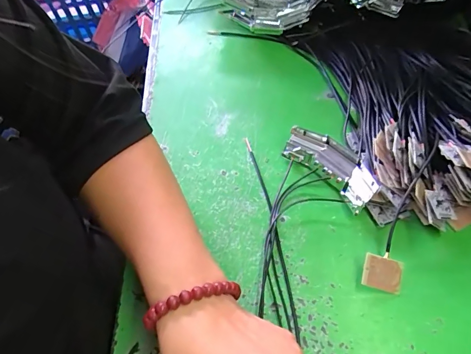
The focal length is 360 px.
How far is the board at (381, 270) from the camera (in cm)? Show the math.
Opposite edges: (362, 268), (401, 278)
Actual span ≈ 3.1 cm
Span in pixels = √((401 - 362)² + (278 - 268)²) = 40 px
Distance = focal length · actual span / span in pixels = 360 · 3.1 / 40 = 27.9 cm
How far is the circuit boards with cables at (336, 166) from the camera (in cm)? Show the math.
Opposite edges: (290, 130), (376, 191)
Actual span ≈ 10.2 cm
Span in pixels = √((376 - 290)² + (191 - 130)²) = 105 px
Distance = focal length · actual span / span in pixels = 360 · 10.2 / 105 = 35.0 cm
